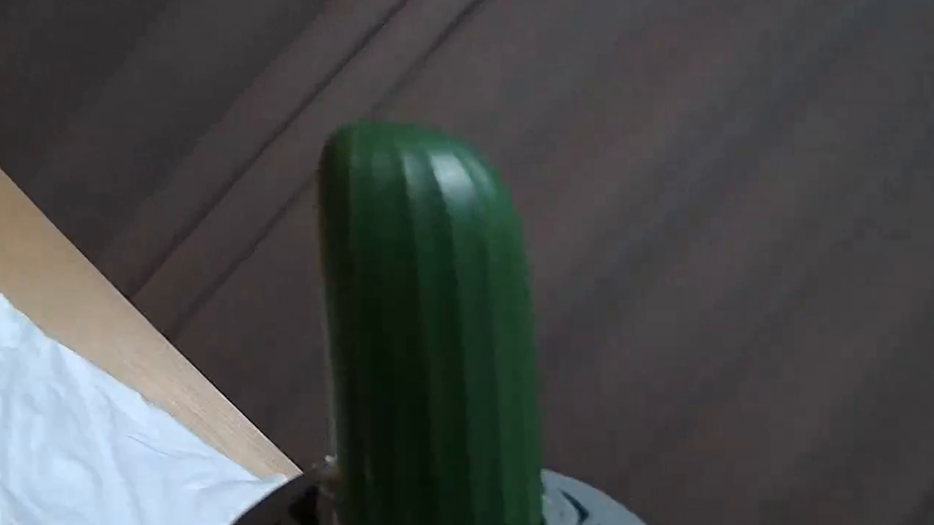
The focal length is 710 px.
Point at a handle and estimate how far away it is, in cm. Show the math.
Position in the image: (430, 399)
Opposite edges: (332, 417), (538, 403)
Size in pixels = √((538 − 332)² + (417 − 403)²) = 206 px
Actual size ≈ 2.7 cm
Depth = focal length × actual size ÷ size in pixels = 710 × 2.7 ÷ 206 = 9.3 cm
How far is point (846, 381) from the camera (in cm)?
106.2
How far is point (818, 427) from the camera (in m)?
1.064
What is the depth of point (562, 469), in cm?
109.2
